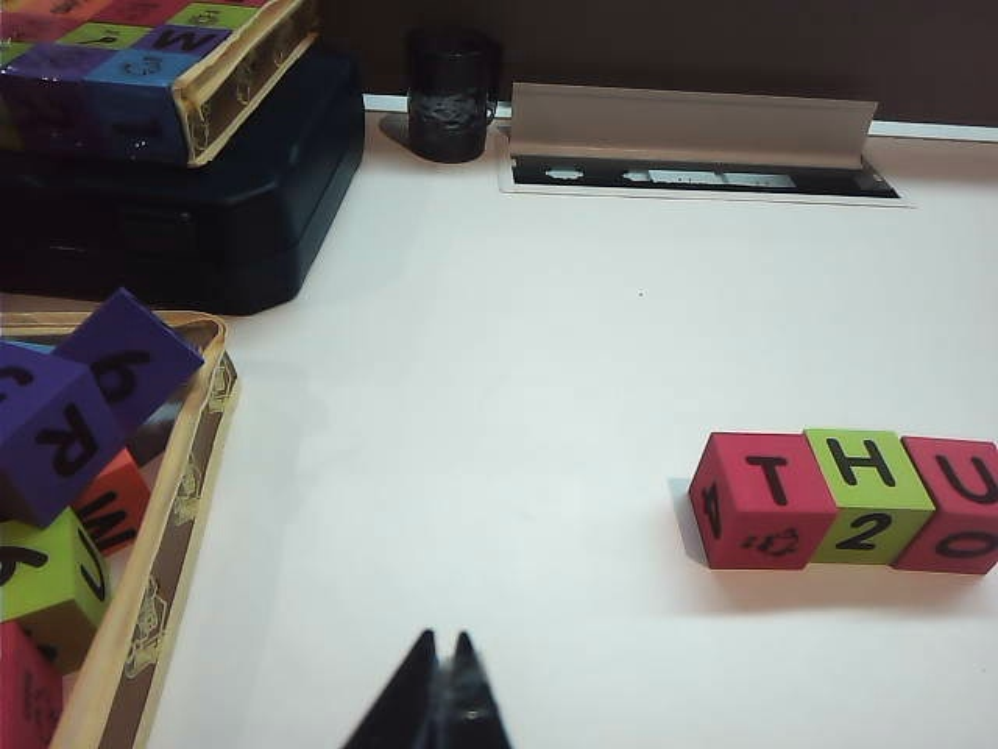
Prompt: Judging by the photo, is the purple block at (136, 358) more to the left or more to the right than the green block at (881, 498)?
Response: left

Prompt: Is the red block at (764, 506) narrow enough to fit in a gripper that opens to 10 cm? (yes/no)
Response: yes

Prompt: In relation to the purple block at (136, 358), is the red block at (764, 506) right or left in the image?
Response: right

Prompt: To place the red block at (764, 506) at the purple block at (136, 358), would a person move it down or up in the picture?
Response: up

